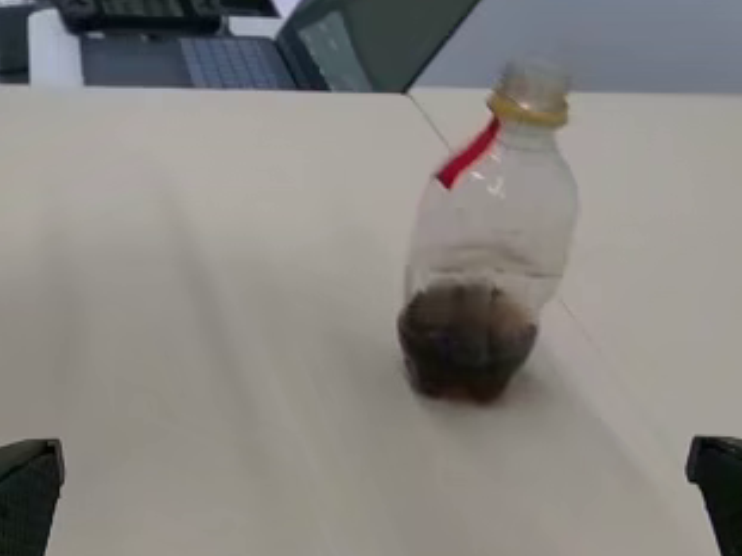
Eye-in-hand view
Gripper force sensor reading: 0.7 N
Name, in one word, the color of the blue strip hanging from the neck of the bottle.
Red
In this image, is the bottle at [487, 261] narrower than 10 cm?
Yes
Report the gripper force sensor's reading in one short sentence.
The gripper force sensor reads 0.7 N.
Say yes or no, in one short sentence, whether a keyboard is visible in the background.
Yes, a keyboard is visible in the background.
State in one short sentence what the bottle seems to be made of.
The bottle seems to be made of clear plastic.
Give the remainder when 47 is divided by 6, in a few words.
The remainder is 5.
